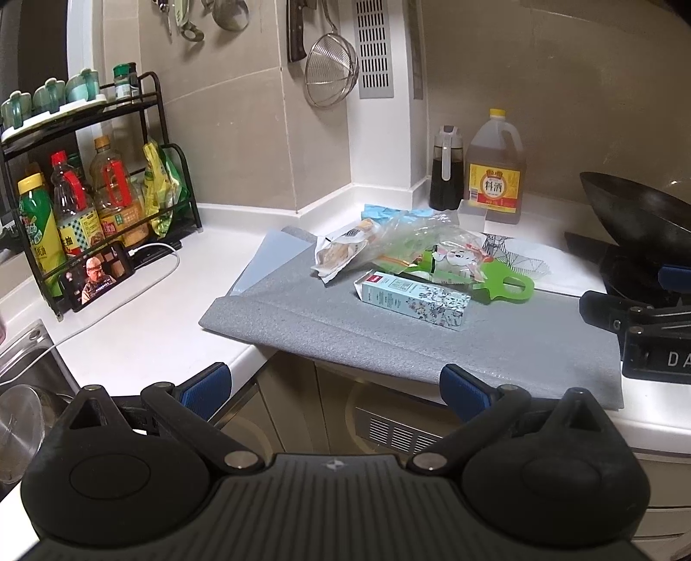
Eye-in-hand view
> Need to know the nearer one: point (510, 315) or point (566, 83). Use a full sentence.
Between point (566, 83) and point (510, 315), the nearer to the camera turns out to be point (510, 315).
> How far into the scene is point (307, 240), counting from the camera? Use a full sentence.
In this image, the depth of point (307, 240) is roughly 573 mm.
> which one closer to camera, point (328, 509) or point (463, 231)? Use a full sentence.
Between point (463, 231) and point (328, 509), the nearer to the camera turns out to be point (328, 509).
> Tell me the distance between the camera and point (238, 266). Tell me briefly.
The image puts point (238, 266) at a depth of 552 mm.
